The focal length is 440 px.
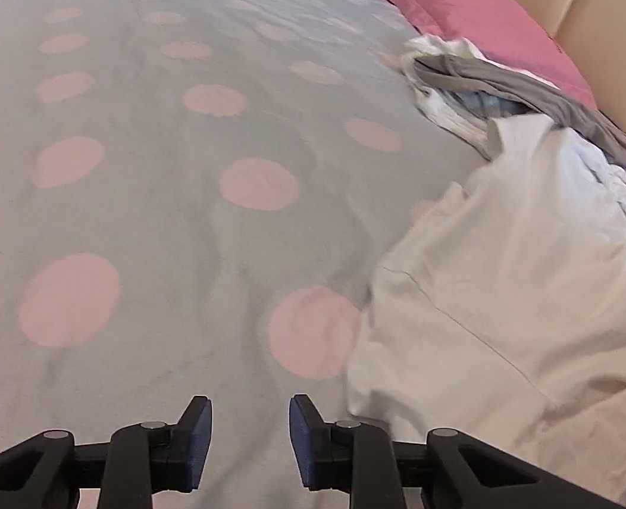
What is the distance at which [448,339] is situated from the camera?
1.064 feet

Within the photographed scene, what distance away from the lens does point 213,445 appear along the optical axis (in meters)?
0.23

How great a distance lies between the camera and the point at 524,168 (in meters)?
0.52

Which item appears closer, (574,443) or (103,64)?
(574,443)

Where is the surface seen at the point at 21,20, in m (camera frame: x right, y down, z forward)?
(-0.459, -0.407, 0.542)

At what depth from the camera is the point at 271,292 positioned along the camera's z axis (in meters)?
0.31

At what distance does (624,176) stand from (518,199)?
0.18m

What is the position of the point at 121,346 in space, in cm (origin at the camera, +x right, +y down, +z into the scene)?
(-11.6, 5.5, 24.7)

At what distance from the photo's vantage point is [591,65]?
0.99 m

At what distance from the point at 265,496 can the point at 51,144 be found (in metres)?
0.35

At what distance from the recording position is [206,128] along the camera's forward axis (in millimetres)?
422

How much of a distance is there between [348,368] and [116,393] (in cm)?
14.8

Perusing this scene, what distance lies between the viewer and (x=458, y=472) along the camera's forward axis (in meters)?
0.08

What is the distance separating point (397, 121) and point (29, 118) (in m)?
0.43

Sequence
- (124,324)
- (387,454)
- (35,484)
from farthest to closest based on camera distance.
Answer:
(124,324)
(387,454)
(35,484)

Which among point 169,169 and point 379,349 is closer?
point 379,349

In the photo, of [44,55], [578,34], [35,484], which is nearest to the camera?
[35,484]

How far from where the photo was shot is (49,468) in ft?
0.22

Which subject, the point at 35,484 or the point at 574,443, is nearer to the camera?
the point at 35,484

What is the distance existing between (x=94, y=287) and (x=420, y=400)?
231 mm

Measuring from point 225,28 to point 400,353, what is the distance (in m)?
0.57

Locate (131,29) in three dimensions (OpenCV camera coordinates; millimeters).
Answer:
(-256, -345, 562)

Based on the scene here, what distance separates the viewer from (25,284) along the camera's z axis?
252mm
